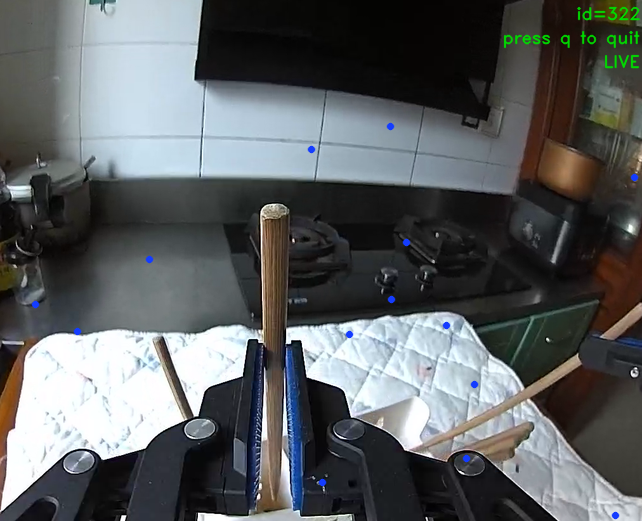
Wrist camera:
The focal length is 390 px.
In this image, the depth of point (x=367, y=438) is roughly 0.08 meters.
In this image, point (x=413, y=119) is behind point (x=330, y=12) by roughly 0.30 meters.
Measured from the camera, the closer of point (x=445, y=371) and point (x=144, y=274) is point (x=445, y=371).
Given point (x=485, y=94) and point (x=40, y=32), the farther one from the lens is point (x=485, y=94).
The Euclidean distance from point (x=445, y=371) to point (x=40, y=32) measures 1.15 meters.
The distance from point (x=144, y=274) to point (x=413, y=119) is 0.89 meters.
